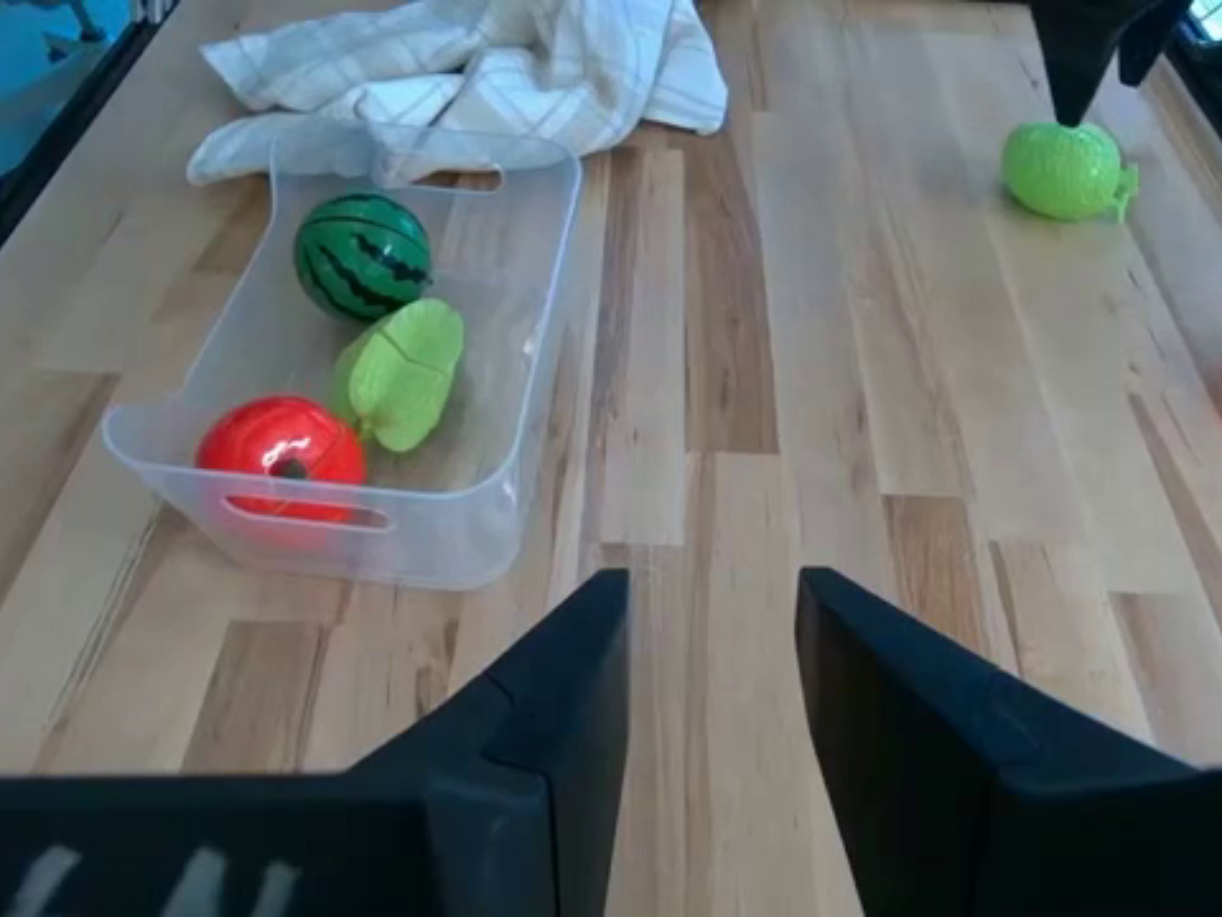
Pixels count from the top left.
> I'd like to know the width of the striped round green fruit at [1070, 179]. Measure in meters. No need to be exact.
Approx. 0.05 meters.
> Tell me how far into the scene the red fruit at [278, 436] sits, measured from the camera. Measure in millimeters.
Approx. 300 millimeters.
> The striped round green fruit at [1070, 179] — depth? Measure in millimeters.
Approx. 461 millimeters.
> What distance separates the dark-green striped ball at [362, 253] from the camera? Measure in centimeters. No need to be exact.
Approx. 36 centimeters.
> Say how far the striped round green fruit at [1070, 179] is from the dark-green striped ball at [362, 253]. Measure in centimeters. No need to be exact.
Approx. 38 centimeters.
